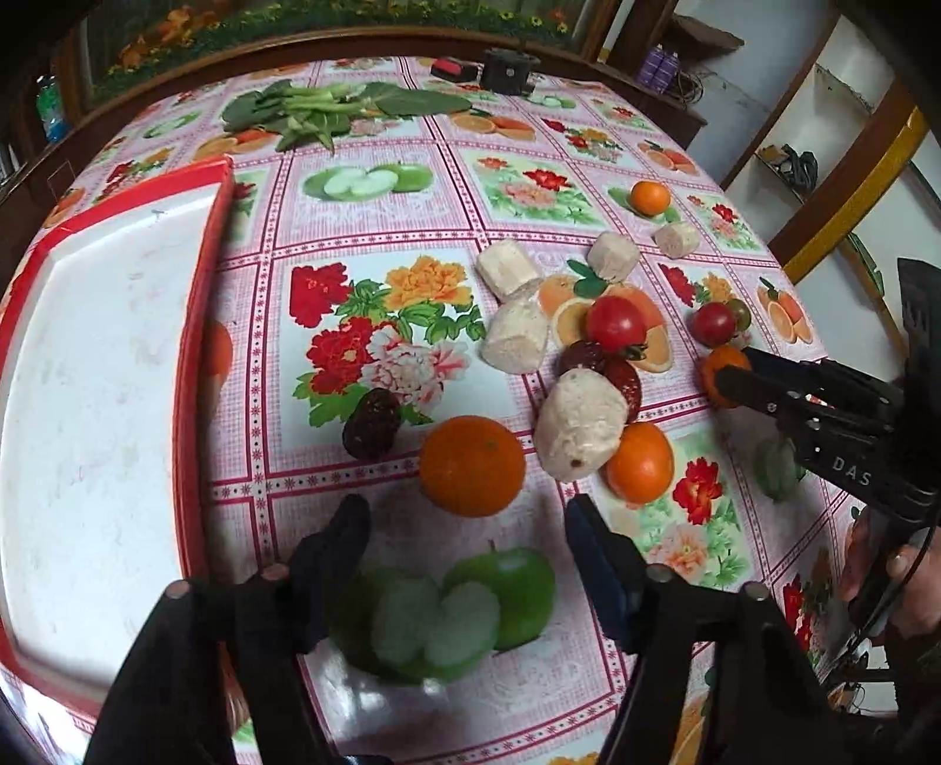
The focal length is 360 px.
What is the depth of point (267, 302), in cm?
15.1
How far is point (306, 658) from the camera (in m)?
0.097
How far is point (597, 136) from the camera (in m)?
0.318
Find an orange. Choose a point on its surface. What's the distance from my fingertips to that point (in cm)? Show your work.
Where the fingertips would meet: pixel (465, 499), depth ≈ 13.1 cm
Orange: pixel (472, 465), depth ≈ 10.9 cm
Forward = object depth - fingertip depth = 10.9 - 13.1 = -2.2 cm
Right of the fingertips ≈ 0.2 cm
Down from the fingertips ≈ -1.6 cm
Total distance = √(forward² + right² + down²) = √((-2.2)² + 0.2² + (-1.6)²) = 2.7 cm
